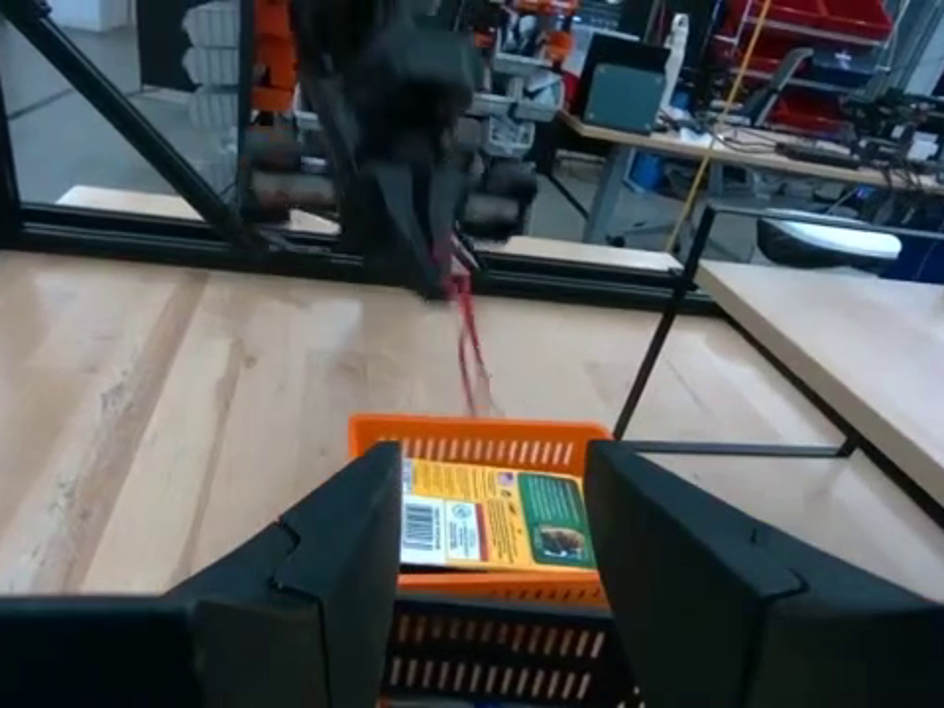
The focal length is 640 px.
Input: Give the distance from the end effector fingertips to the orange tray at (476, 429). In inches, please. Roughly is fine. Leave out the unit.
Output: 10
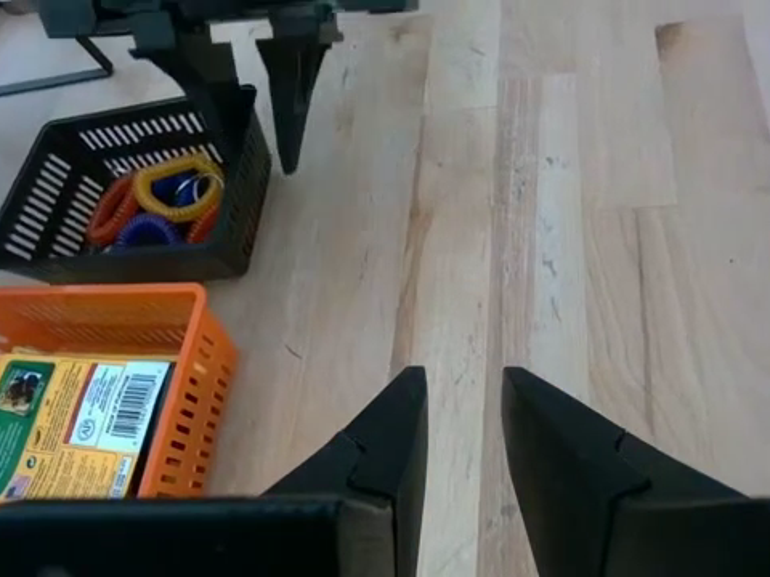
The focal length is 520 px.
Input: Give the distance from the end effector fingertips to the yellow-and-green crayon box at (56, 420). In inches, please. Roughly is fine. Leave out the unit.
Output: 9
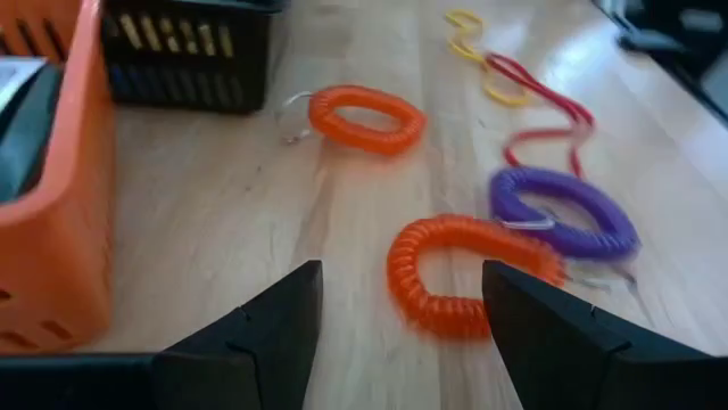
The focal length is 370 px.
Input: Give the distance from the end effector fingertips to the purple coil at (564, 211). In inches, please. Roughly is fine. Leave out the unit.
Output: 3
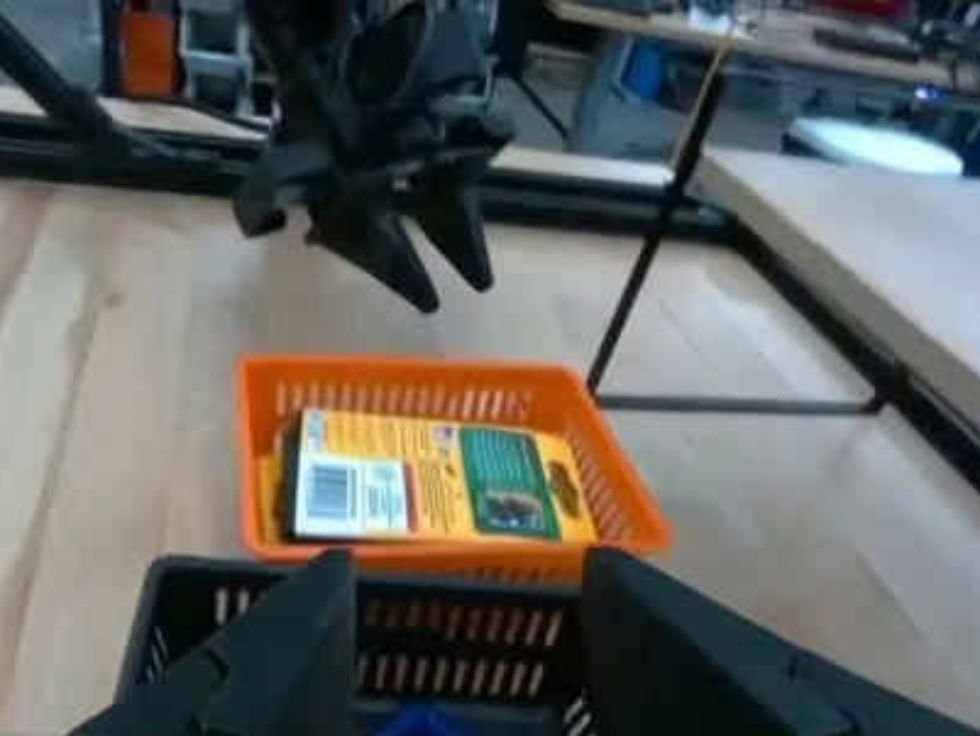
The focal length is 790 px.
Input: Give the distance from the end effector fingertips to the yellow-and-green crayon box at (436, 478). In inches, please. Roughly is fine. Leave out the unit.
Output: 8
